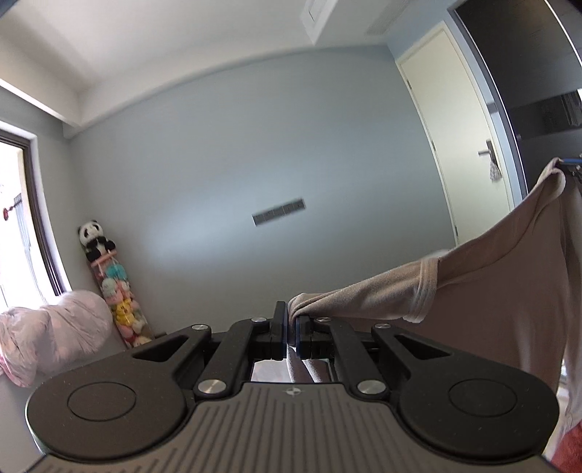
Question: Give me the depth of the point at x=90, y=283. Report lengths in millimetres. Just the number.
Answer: 1673

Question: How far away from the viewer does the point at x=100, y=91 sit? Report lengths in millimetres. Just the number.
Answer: 1715

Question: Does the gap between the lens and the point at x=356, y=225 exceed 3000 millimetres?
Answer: no

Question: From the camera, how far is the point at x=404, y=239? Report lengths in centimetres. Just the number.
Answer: 234.3

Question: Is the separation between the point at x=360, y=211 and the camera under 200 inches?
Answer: yes

